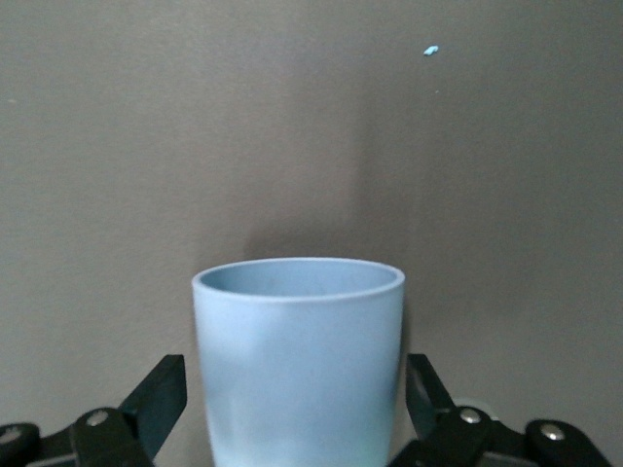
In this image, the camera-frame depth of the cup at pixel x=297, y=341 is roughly 118 millimetres.
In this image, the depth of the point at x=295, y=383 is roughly 120 millimetres.
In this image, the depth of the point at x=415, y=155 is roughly 189 millimetres.
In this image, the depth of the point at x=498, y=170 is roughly 190 millimetres.
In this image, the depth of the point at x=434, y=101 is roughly 190 millimetres.
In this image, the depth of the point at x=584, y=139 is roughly 191 millimetres.
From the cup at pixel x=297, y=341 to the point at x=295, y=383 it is 14 millimetres.
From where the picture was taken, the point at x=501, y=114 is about 190 millimetres away.
